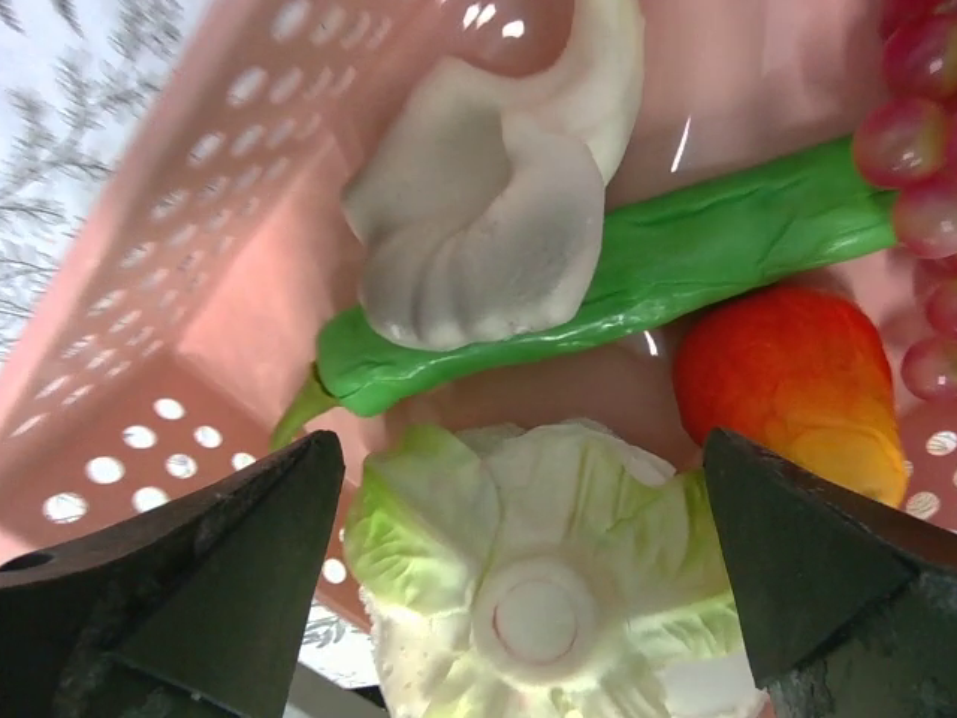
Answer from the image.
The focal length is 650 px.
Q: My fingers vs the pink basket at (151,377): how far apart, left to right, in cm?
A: 11.7 centimeters to the left
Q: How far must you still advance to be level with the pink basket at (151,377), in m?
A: 0.045 meters
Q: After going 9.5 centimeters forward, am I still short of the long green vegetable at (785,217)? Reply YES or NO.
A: NO
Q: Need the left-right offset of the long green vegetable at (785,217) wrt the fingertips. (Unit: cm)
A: 6.6 centimeters to the right
